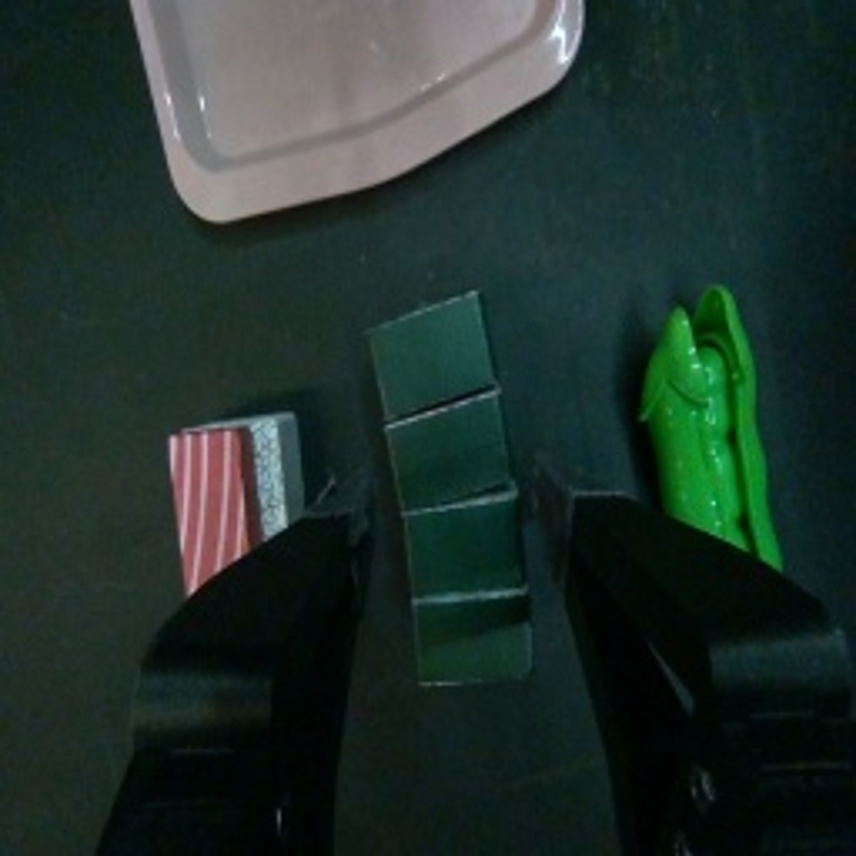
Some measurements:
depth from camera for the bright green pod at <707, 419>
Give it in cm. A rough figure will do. 16 cm
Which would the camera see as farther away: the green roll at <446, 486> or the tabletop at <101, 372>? The tabletop
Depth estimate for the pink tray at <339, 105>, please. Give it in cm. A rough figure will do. 18 cm
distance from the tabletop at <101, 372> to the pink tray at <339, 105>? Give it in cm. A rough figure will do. 12 cm
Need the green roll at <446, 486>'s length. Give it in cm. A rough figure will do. 3 cm
